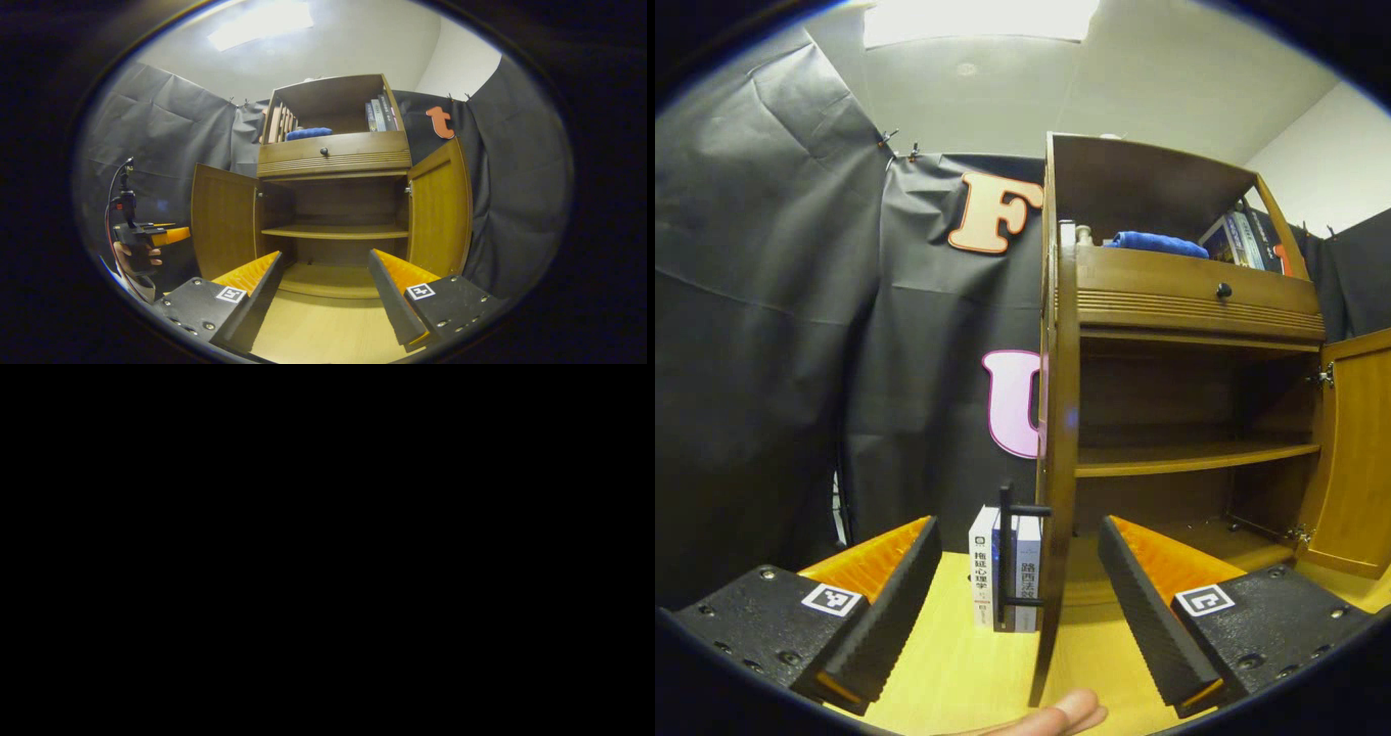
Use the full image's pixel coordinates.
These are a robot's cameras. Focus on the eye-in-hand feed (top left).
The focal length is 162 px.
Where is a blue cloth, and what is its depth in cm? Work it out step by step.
Location: (308, 133)
Opposite edges: (285, 136), (331, 130)
Size in the image = sqrt((331 - 285)^2 + (136 - 130)^2) = 46 px
Real size ≈ 19.3 cm
Depth = focal length * real size / size in the image = 162 * 19.3 / 46 = 68.0 cm
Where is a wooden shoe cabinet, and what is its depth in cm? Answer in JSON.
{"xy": [334, 156], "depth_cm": 56.8}
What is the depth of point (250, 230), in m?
0.557
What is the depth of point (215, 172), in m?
0.421
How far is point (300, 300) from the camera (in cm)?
55.2
